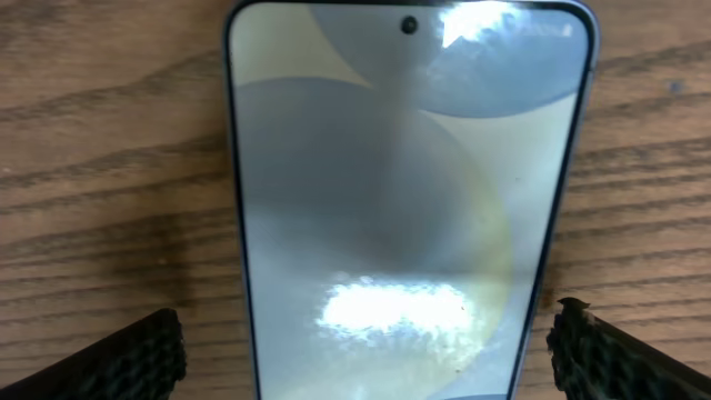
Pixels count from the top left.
the spot at pixel <527, 88> or the spot at pixel <639, 262> in front: spot at pixel <527, 88>
the spot at pixel <293, 320> or the spot at pixel <82, 381> in front: spot at pixel <82, 381>
distance camera to the phone at <406, 200> (inches): 3.4
3D distance between the phone at <406, 200> and the spot at pixel <374, 368> (inches): 2.0
